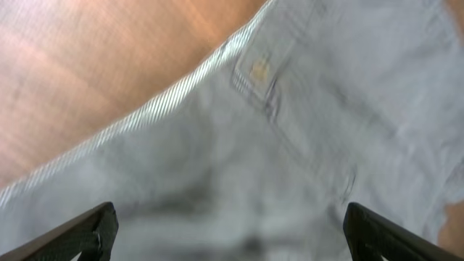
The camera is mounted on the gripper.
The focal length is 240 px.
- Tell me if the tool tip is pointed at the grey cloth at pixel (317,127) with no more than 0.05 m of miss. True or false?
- false
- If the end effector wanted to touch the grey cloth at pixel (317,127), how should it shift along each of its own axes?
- right: 0.088 m, down: 0.030 m, forward: 0.148 m
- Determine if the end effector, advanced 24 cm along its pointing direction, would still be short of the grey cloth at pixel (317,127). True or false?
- false
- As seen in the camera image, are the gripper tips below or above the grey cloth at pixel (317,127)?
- below
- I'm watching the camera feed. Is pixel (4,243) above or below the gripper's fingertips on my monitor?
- below
